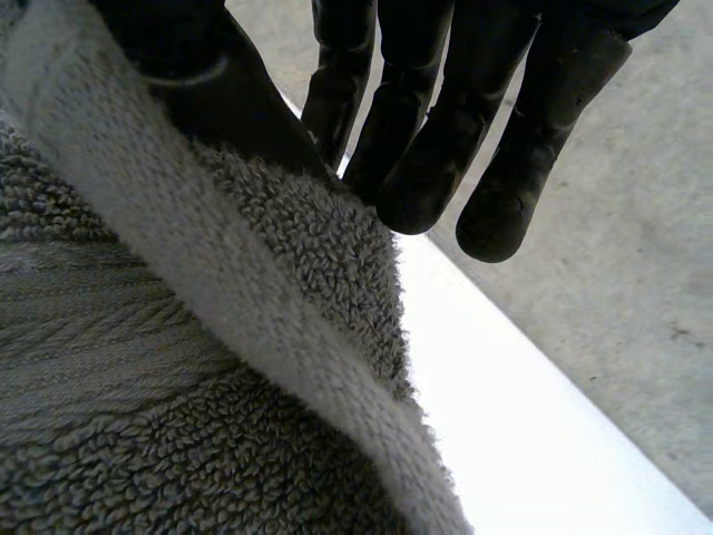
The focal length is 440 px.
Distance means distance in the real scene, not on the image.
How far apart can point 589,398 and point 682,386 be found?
3.16 inches

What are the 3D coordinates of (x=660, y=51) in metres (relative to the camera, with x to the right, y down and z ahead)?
(0.285, -0.196, 0.402)

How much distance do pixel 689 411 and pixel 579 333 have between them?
114mm

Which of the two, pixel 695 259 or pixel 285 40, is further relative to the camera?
pixel 285 40

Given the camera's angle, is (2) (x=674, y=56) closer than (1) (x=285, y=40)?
Yes

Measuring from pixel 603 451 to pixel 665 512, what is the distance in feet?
0.222

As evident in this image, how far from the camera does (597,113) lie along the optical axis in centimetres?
42.9

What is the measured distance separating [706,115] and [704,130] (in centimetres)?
1.4

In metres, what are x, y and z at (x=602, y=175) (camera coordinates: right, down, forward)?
(0.247, -0.087, 0.431)

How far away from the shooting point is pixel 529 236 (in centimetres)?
46.7

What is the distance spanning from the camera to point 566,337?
1.494 feet

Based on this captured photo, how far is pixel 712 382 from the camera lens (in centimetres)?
39.9

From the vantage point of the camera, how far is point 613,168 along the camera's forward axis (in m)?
0.426

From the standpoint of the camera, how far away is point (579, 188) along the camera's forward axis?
1.446 feet

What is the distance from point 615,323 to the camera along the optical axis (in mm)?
433

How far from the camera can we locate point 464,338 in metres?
0.371

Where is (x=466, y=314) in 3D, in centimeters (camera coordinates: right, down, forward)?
(10.6, 4.8, 40.9)

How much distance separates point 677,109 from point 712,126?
31mm

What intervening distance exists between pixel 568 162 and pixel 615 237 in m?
0.088

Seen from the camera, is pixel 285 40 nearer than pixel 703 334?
No

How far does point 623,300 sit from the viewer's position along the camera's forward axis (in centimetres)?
42.9
